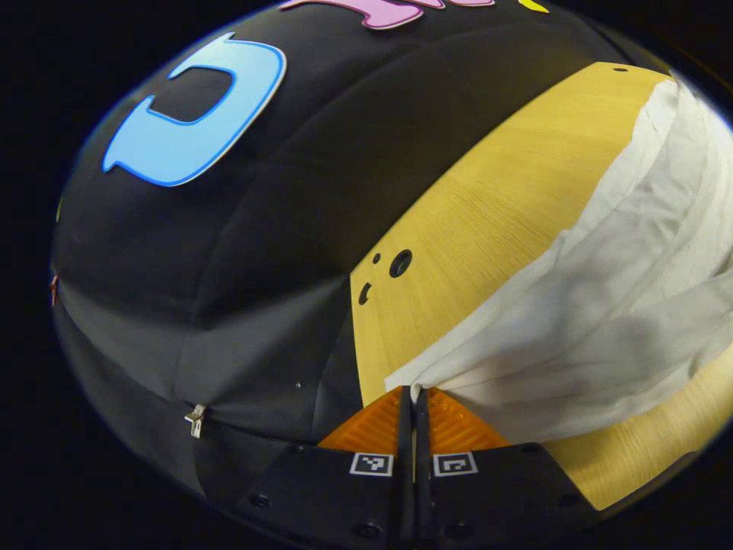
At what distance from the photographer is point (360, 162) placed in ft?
1.280

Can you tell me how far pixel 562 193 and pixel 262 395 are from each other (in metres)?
0.734

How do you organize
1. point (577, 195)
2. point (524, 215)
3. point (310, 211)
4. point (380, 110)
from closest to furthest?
point (577, 195), point (524, 215), point (380, 110), point (310, 211)

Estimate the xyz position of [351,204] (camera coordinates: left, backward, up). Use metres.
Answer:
(0.032, -0.450, 0.152)

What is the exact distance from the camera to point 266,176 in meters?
0.348

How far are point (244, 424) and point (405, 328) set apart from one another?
1.744 feet

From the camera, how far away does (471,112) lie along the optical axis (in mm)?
353

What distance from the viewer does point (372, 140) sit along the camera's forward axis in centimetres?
36.4

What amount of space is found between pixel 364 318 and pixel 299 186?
284 millimetres

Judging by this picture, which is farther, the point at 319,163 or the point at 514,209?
the point at 319,163

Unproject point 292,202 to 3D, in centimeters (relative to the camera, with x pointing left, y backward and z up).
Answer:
(13.6, -40.2, 14.2)

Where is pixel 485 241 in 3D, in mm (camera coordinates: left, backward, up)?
(-144, -271, 49)

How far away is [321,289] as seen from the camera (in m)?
0.601

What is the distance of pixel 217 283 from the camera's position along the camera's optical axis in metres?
0.451

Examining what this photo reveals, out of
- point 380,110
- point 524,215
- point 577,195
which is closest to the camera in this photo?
point 577,195

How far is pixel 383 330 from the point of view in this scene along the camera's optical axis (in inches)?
14.03

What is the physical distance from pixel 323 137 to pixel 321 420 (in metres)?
0.688

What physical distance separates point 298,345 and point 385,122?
0.578 meters

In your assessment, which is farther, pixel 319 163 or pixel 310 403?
pixel 310 403

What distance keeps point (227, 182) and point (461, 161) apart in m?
0.449

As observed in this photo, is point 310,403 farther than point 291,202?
Yes

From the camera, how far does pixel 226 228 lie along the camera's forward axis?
38.3 centimetres

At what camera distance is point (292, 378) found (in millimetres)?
551
